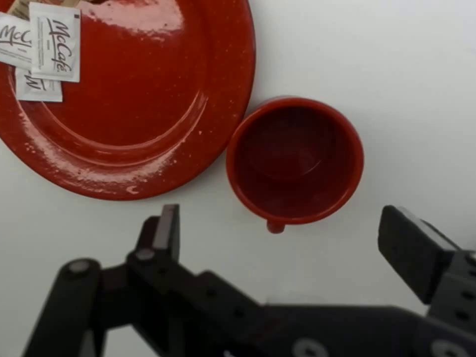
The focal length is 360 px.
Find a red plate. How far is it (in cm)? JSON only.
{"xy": [119, 143], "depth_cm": 35.2}
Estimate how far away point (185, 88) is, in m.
0.326
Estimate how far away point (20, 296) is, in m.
0.438
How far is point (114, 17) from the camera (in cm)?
31.5
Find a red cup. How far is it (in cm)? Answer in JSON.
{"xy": [295, 149], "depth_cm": 32.7}
